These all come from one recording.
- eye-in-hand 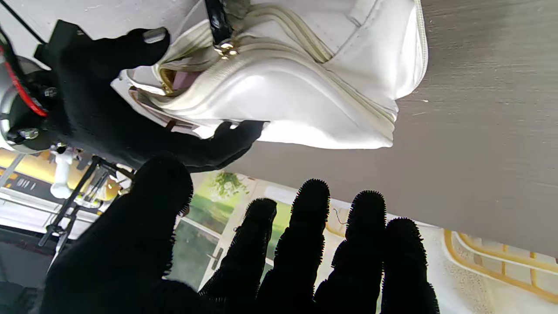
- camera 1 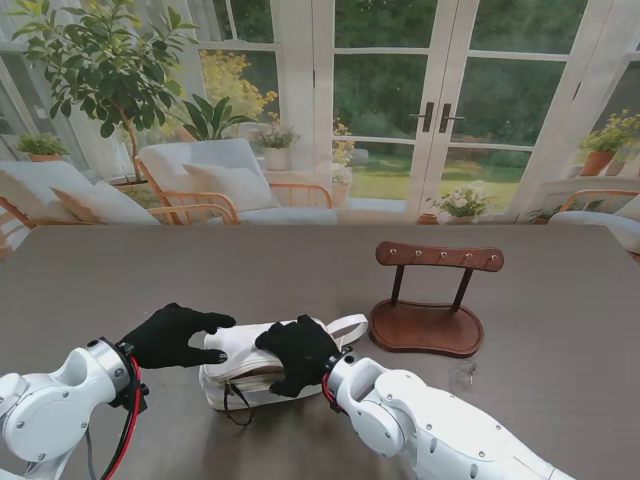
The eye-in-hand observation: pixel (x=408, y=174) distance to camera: 0.35 meters
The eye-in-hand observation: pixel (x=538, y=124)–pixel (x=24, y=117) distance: 0.39 meters
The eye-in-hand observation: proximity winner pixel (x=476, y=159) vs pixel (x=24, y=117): pixel (x=24, y=117)
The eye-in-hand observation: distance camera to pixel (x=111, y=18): 0.32 meters
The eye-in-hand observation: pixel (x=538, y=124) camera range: 0.18 meters
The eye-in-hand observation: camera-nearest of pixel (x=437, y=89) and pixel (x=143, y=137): pixel (x=143, y=137)
